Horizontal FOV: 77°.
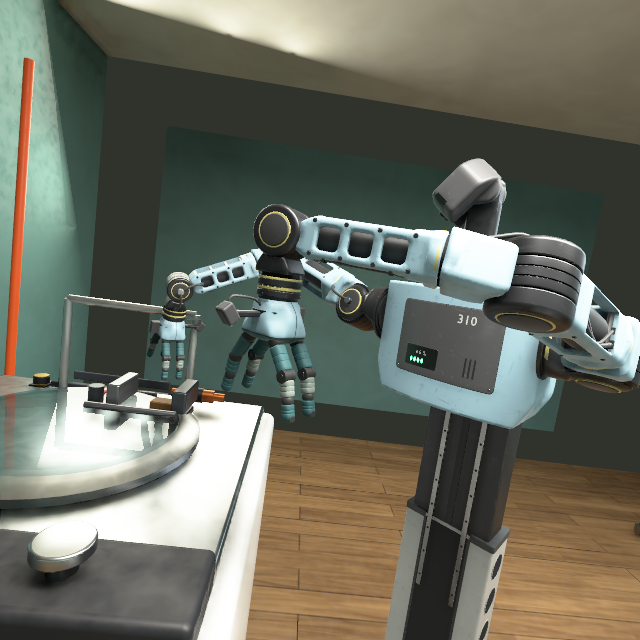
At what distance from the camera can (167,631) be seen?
1.372 ft

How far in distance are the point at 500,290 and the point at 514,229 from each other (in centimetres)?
448.1

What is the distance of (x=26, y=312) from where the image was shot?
2281mm

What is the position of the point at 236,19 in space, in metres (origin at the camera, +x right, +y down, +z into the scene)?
(-0.445, -1.600, 2.131)

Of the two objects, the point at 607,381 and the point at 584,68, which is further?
the point at 584,68

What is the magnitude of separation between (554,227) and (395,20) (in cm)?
328.8

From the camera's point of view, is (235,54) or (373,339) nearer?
(235,54)

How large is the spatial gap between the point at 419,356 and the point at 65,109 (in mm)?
2695

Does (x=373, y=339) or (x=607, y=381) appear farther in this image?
(x=373, y=339)

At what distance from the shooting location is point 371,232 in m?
0.459

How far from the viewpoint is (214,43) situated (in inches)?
94.48

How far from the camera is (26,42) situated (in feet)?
6.599

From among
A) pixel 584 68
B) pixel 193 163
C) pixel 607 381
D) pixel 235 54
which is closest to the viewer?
pixel 607 381

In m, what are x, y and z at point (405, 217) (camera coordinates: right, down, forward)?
(0.917, -1.099, 4.292)

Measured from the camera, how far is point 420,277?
0.444 m

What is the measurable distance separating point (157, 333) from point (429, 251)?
829 mm

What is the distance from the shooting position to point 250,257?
1.054 metres

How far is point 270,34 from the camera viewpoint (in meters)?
2.225

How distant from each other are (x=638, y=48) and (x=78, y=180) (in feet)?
10.487

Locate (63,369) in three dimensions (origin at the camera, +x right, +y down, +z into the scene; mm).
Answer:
(-719, 139, 1121)

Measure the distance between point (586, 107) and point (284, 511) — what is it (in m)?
3.137

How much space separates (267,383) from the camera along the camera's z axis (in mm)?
4452

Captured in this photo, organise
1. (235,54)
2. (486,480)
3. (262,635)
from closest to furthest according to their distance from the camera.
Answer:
(486,480), (262,635), (235,54)
